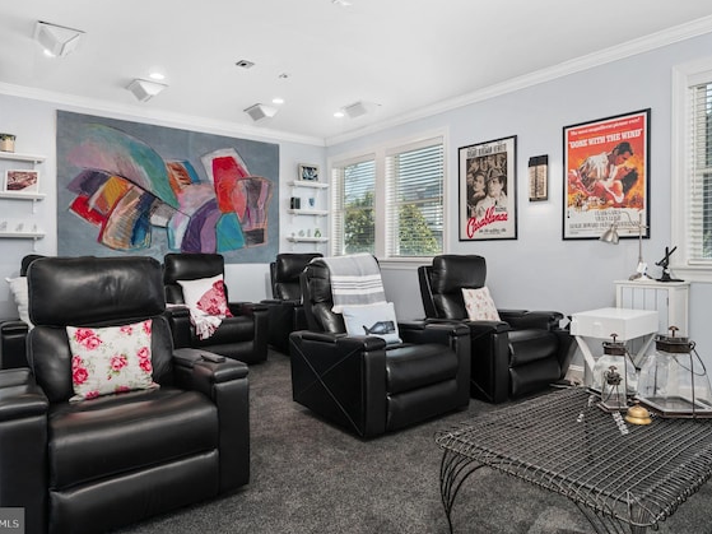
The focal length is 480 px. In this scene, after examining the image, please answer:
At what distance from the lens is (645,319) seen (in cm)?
331

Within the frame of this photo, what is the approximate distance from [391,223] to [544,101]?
227cm

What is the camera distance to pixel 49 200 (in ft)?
15.7

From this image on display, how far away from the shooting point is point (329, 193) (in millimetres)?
6906

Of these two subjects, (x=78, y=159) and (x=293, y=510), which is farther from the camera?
(x=78, y=159)

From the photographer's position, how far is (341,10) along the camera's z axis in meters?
3.19

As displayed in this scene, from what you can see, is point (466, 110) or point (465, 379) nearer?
point (465, 379)

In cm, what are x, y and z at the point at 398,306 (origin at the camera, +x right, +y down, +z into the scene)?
(51, 48, 587)

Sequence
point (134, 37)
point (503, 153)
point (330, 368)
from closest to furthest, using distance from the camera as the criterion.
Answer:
point (330, 368) → point (134, 37) → point (503, 153)

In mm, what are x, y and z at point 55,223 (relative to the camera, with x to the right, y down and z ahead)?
(-3047, -440, 4817)

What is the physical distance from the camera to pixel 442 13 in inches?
127

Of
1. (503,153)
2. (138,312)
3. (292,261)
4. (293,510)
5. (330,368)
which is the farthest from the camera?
(292,261)

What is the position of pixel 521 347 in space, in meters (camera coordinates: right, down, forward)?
(1.20, 0.58, 3.55)

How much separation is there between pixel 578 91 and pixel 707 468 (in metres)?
3.46

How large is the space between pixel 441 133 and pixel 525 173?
1141mm

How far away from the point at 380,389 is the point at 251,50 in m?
2.81

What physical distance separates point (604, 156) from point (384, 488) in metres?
3.19

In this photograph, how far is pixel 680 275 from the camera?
138 inches

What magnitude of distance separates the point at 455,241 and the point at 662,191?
197cm

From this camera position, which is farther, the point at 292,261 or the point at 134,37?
the point at 292,261

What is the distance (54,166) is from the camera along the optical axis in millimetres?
4803

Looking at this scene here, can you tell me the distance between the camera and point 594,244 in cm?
403

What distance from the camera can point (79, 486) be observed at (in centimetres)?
174
